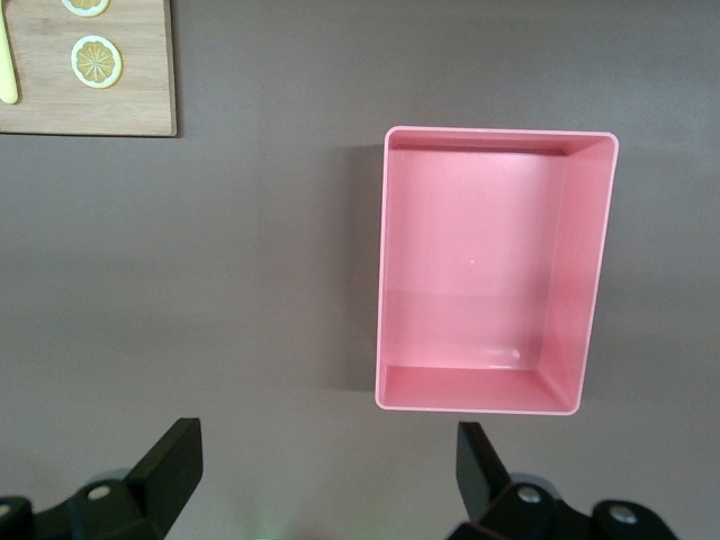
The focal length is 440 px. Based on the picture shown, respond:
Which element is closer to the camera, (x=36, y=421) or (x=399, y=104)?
(x=399, y=104)

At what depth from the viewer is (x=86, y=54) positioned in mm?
521

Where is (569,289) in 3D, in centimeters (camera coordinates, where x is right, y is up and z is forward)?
(25.2, -2.2, 52.7)

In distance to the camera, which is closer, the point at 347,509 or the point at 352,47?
the point at 352,47

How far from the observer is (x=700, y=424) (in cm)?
61.4

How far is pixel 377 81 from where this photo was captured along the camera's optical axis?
529mm

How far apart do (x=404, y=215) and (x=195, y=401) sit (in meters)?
0.400

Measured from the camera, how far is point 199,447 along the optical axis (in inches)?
5.93

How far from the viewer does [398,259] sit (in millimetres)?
573

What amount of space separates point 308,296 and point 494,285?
0.248m

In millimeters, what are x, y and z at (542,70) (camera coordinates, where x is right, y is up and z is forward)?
(217, 243, 521)

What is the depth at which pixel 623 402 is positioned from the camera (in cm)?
61.0

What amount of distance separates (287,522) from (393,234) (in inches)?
18.72

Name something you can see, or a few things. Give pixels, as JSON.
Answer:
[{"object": "bin", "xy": [386, 270]}]

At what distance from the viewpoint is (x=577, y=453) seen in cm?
62.9

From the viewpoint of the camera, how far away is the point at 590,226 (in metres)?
0.487

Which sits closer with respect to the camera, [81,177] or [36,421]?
[81,177]

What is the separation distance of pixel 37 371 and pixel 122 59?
453 millimetres
